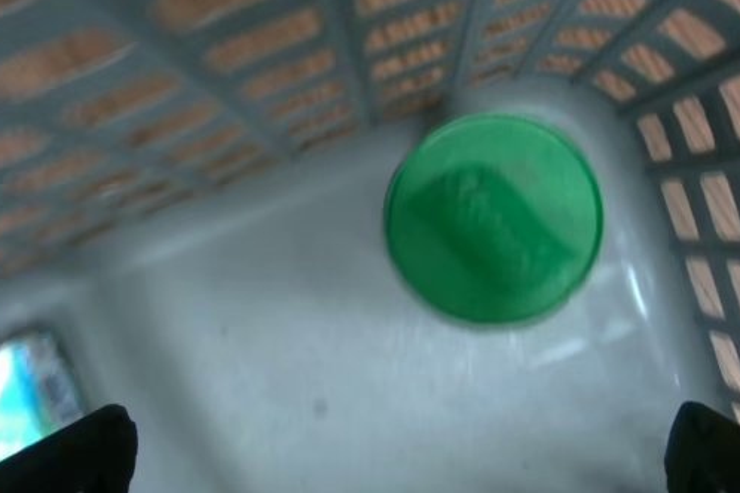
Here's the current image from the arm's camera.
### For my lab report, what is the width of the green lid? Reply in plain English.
The breadth of the green lid is about 6.3 cm.

